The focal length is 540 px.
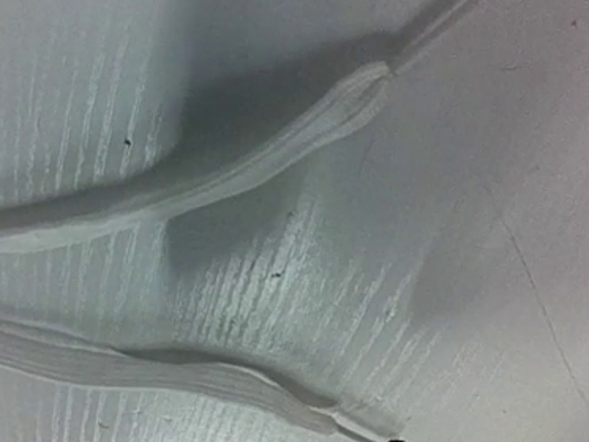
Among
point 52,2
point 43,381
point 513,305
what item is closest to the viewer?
point 52,2

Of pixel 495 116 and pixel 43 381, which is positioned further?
pixel 43 381

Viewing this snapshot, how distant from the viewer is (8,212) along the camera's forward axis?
0.12m

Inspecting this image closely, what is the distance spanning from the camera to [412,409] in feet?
0.43

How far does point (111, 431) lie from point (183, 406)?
0.03 meters

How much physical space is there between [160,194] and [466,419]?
95 millimetres

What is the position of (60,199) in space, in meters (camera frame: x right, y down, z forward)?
(-0.052, -0.005, 0.115)

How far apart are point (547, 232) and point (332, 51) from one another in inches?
2.29

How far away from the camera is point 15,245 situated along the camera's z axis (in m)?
0.12

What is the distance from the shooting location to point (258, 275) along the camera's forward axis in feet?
0.39

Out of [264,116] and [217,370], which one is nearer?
[264,116]

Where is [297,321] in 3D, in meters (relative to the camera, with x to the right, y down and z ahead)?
(0.001, 0.023, 0.122)

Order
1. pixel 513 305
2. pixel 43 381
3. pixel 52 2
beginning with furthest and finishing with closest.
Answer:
1. pixel 43 381
2. pixel 513 305
3. pixel 52 2

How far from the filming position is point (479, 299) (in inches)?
4.54

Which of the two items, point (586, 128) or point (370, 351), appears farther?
point (370, 351)

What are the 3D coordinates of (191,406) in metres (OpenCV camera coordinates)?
(-0.027, 0.050, 0.140)

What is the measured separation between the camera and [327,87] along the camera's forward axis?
0.10m

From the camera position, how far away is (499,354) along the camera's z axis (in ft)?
0.40

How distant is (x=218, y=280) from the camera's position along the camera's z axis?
0.12 meters

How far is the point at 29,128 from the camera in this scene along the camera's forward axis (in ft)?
0.35

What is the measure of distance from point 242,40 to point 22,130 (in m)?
0.05

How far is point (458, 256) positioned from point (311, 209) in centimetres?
3.3
